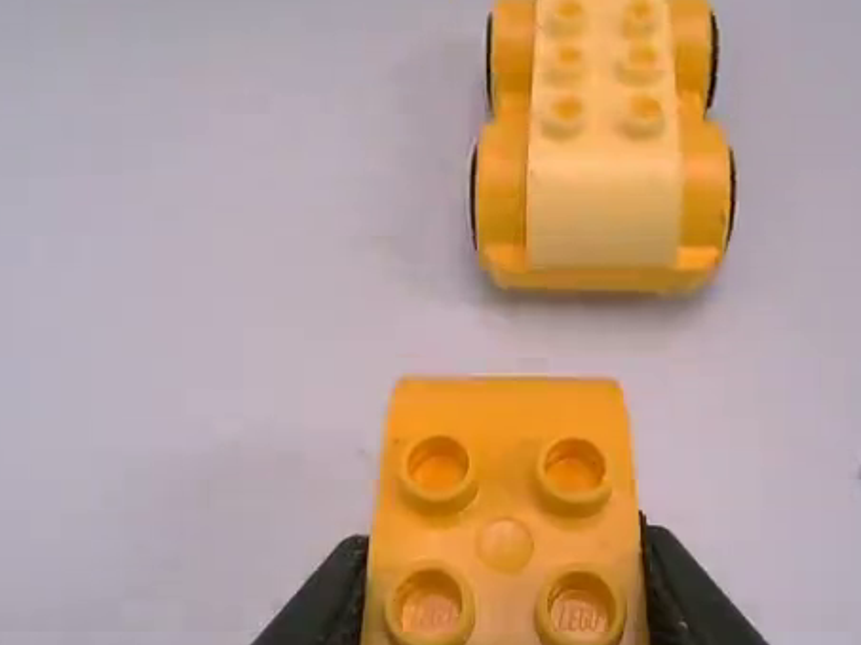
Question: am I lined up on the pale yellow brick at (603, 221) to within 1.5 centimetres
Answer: no

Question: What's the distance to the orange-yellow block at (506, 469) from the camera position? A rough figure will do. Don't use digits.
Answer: nine centimetres

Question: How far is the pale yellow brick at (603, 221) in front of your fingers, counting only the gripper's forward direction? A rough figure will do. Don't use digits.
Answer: eight centimetres

